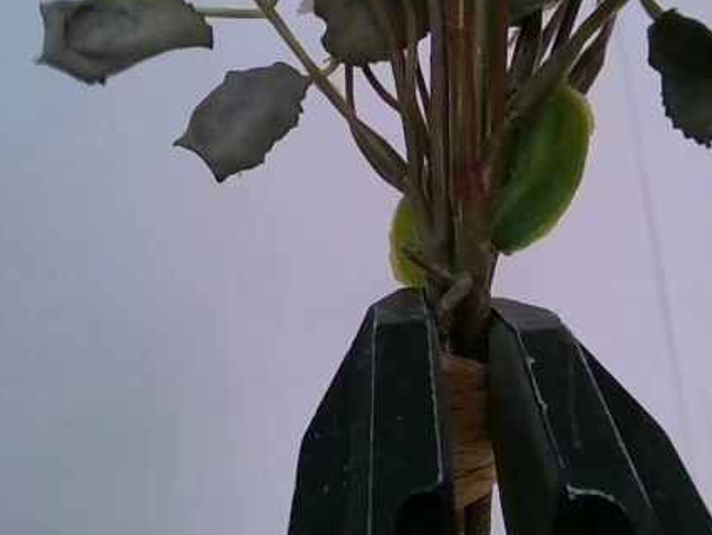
Query: I want to know how far the spot at pixel (451, 218) is from the leafy bouquet near (454, 103). Answer in m. Tell me briefly.
Result: About 0.018 metres.
Query: Need the closer of the spot at pixel (645, 252) and the leafy bouquet near (454, 103) to the camera. Tell me briefly.
Result: The leafy bouquet near (454, 103).
Query: Which object has the greater depth, the spot at pixel (344, 403) or the spot at pixel (451, 101)? Tell me briefly.
Result: The more distant is the spot at pixel (451, 101).
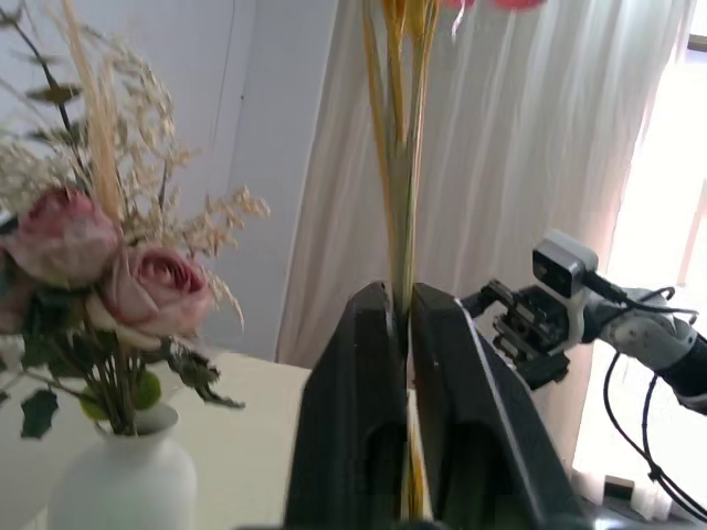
Query: I want to know how far the spot at pixel (51, 298) is from the curtain near (531, 131). Answer in m. Tell me briefly.
Result: About 1.316 metres.
Query: Which object has the greater depth, the spot at pixel (51, 298) or the curtain near (531, 131)? Tell me briefly.
Result: The more distant is the curtain near (531, 131).
